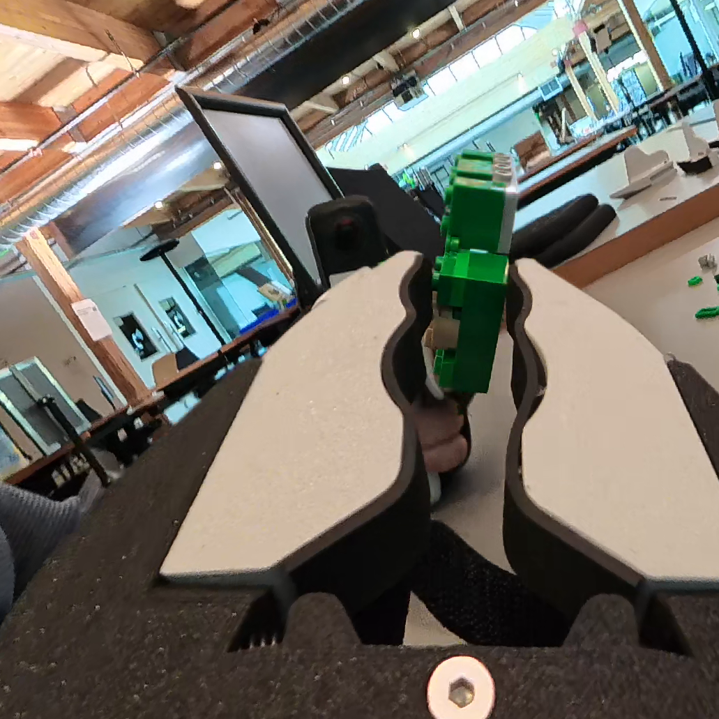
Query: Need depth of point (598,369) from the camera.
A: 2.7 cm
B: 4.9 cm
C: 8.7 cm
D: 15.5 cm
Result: C: 8.7 cm
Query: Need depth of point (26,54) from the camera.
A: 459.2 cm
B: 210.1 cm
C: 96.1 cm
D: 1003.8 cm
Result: A: 459.2 cm
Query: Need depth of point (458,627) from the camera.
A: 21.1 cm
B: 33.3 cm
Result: A: 21.1 cm
